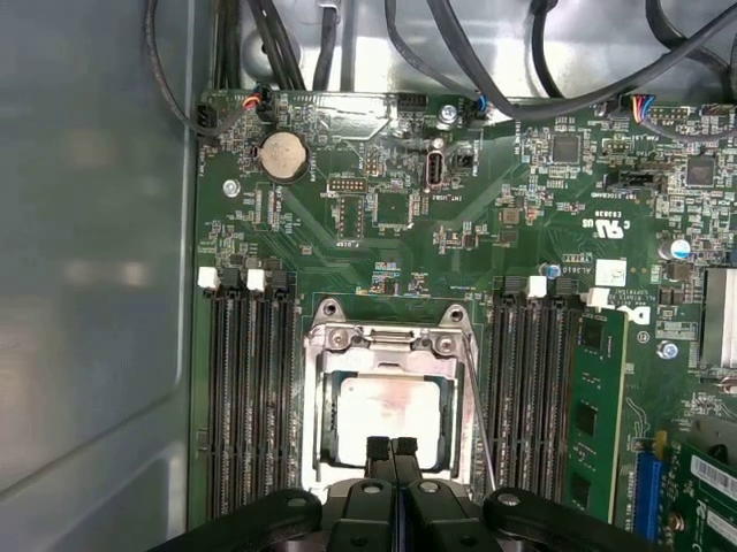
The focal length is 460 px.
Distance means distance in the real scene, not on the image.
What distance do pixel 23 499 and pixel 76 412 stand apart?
2.5 cm

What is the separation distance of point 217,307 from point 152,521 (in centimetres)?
9.3

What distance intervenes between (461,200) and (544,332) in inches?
2.67

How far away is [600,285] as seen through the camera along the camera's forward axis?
0.199 m

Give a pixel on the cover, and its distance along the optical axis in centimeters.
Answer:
(386,336), 19.7 centimeters

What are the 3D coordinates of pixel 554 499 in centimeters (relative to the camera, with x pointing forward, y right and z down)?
(19.9, 8.3, 9.6)

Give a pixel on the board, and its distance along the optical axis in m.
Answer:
(381, 217), 0.202 m

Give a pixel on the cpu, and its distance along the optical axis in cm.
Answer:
(390, 408), 19.6 cm

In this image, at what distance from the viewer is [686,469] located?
0.571 feet

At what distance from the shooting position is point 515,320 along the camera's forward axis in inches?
7.78

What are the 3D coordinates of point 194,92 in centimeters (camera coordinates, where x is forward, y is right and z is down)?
(19.8, -7.5, -8.3)

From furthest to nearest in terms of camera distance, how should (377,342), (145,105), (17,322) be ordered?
(377,342)
(145,105)
(17,322)

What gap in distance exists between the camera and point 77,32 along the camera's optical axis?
127mm

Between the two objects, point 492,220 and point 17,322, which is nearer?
point 17,322

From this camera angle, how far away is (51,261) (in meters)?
0.121

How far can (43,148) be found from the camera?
0.115 m

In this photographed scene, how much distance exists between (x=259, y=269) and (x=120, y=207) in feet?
0.183

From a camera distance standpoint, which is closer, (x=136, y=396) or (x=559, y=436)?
(x=136, y=396)

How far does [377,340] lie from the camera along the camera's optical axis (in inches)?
7.77

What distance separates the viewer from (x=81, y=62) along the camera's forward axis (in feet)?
0.423
